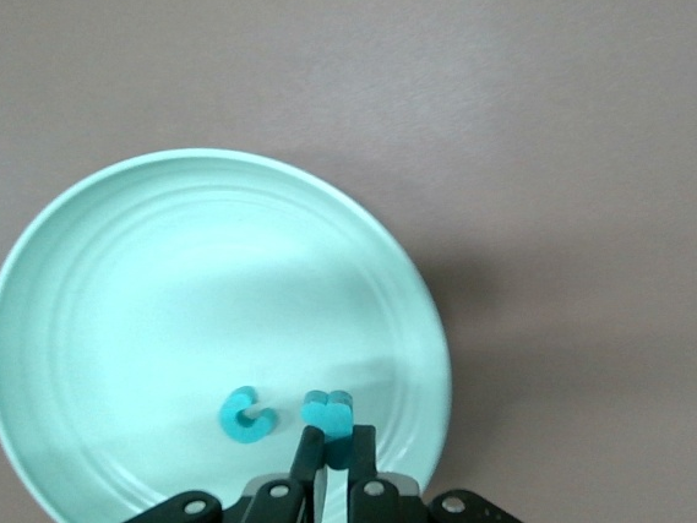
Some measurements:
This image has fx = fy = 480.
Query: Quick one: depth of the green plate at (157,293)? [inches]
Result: 8.6 inches
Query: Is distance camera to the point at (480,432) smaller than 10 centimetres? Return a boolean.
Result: False
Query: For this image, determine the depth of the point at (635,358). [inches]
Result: 8.2 inches
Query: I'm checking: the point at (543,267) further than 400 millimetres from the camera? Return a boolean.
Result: False
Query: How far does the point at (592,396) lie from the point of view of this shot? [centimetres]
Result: 21.2 centimetres
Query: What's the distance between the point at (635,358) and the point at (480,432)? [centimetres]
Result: 7.8 centimetres
